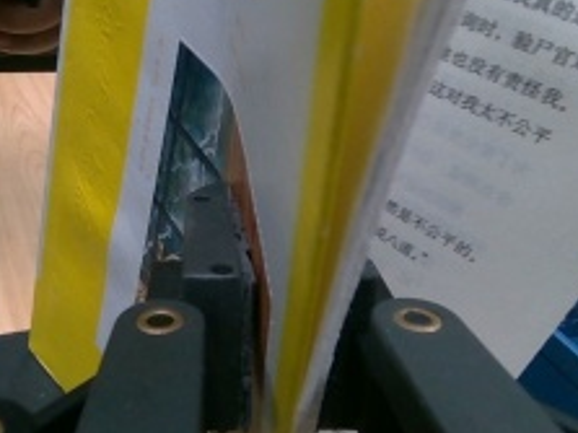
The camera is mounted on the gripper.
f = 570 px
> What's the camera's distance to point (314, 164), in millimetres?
68 millimetres
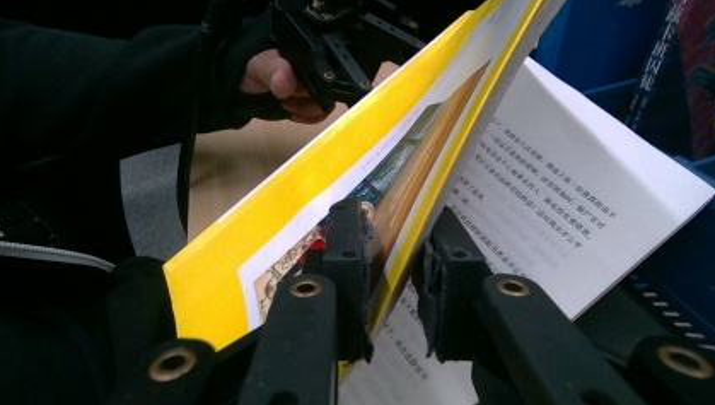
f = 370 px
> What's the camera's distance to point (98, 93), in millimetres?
325 millimetres
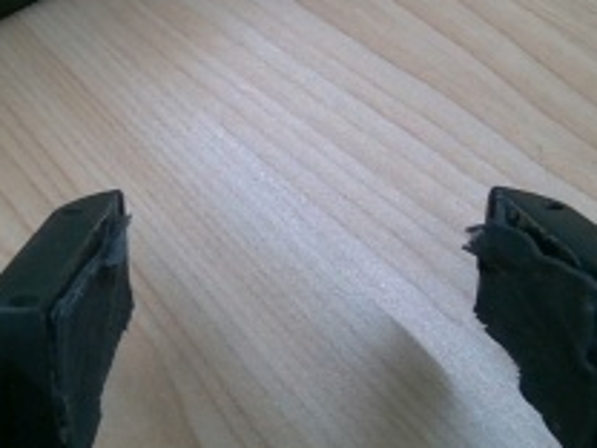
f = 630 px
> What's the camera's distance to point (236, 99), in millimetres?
142 millimetres
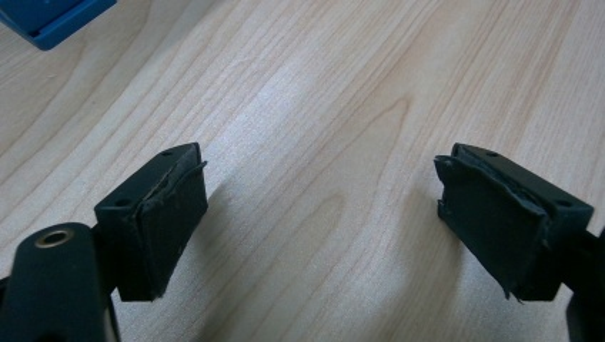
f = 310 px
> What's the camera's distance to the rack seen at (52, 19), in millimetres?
127 millimetres
